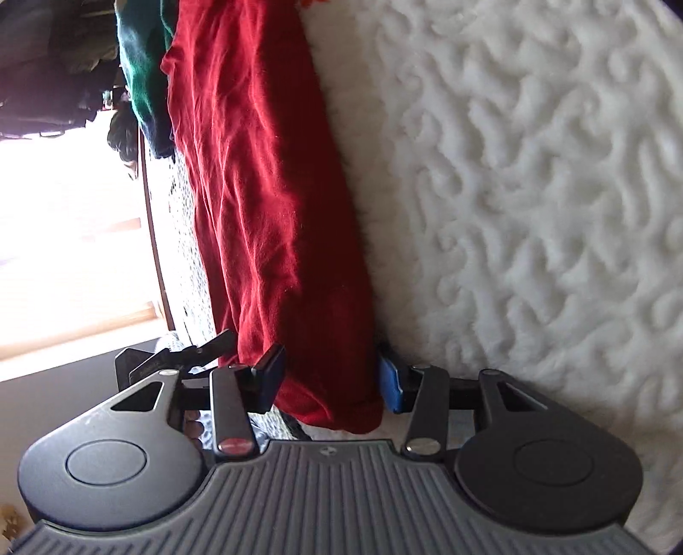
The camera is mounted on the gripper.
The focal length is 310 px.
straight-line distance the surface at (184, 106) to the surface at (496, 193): 34.5 cm.
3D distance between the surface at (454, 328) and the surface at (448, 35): 11.1 cm.
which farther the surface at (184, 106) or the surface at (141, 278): The surface at (141, 278).
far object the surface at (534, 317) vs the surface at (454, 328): The surface at (454, 328).
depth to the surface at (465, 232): 10.4 cm.
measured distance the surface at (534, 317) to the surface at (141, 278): 264.0 cm.
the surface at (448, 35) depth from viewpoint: 8.1 cm.
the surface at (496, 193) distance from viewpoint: 9.0 cm.
